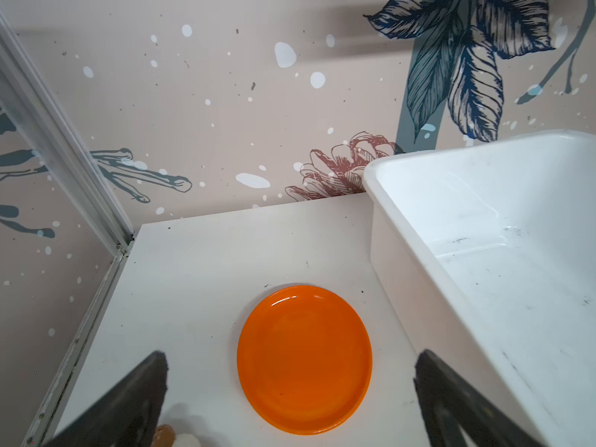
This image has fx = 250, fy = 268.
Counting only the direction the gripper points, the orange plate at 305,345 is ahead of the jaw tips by 0.141 metres.
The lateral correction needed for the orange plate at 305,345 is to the right.
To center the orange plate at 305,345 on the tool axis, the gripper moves 0.021 metres right and 0.171 metres down.
